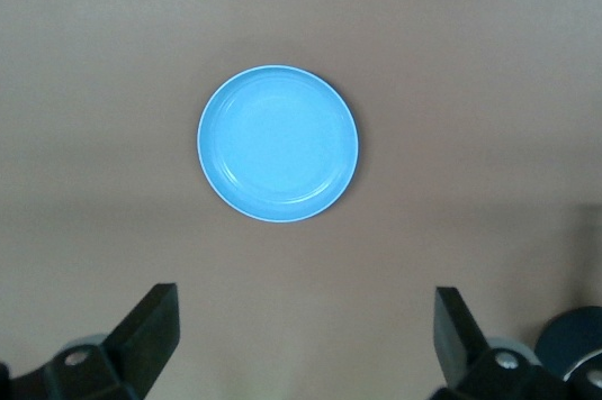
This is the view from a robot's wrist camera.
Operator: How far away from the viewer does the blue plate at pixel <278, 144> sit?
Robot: About 21.9 inches.
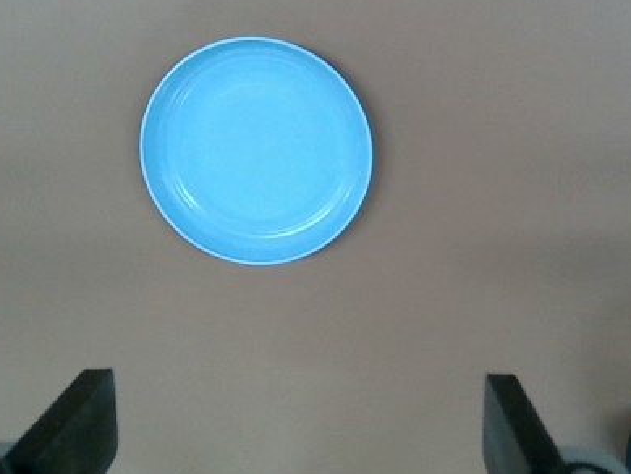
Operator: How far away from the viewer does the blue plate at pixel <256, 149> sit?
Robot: About 21.7 inches.
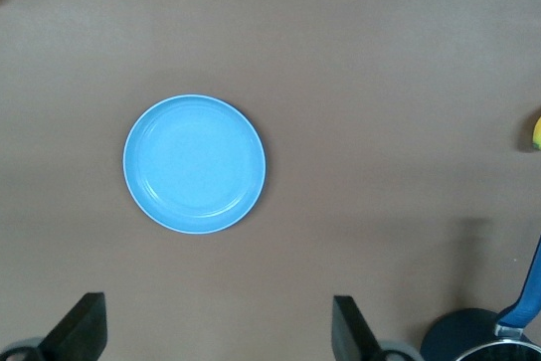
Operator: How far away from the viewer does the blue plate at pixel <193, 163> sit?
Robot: About 21.8 inches.
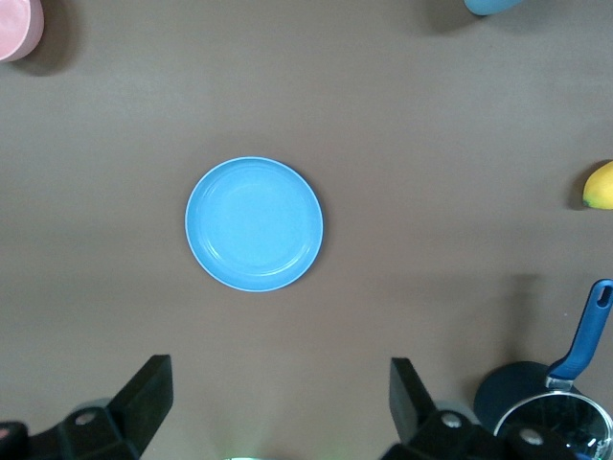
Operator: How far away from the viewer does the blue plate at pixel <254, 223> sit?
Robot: About 21.7 inches.
